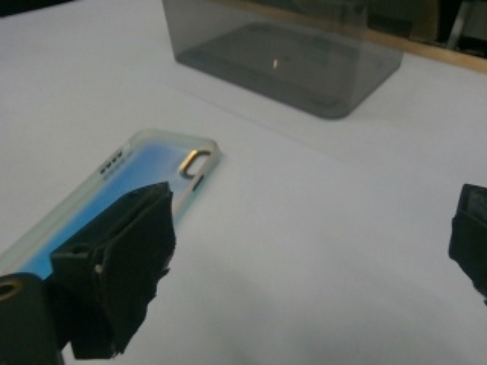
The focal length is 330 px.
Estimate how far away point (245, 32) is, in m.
0.296
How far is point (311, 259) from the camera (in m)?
0.195
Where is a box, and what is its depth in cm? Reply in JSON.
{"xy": [286, 47], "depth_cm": 27.9}
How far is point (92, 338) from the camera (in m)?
0.064
